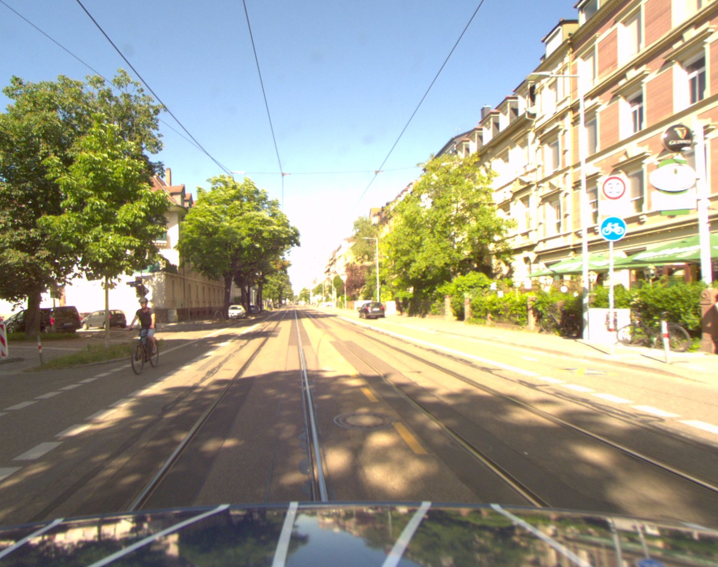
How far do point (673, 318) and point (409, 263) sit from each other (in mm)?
18634

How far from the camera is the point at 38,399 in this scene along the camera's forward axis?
653cm

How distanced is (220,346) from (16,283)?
31.0 feet

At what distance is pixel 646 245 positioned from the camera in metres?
20.0

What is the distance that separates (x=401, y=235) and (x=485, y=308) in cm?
889

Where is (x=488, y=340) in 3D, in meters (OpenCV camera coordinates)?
(4.85, 2.25, 16.28)

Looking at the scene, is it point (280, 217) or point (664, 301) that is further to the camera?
point (280, 217)

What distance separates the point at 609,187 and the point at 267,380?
30.5 ft

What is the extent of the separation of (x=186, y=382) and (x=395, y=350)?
7.55 metres

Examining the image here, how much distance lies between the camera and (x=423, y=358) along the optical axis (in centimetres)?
1157

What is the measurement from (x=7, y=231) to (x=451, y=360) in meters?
18.4

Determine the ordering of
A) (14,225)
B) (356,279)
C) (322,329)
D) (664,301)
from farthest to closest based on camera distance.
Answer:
(356,279) > (322,329) > (14,225) > (664,301)

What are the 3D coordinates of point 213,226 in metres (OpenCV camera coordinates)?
(-11.37, -4.42, 29.03)

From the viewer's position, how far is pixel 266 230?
2869 centimetres

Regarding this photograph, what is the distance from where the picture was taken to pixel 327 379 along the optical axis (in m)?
8.42

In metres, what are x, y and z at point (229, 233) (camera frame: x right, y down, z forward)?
(-9.97, -3.80, 28.69)

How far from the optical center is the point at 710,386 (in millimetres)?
8203

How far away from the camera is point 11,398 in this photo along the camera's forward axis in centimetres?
656

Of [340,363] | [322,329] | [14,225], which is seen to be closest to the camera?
[340,363]

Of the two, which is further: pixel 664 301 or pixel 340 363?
pixel 664 301

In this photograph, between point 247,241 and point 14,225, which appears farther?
point 247,241

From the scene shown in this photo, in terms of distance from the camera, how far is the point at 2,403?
6.25 meters

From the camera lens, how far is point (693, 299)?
11017mm
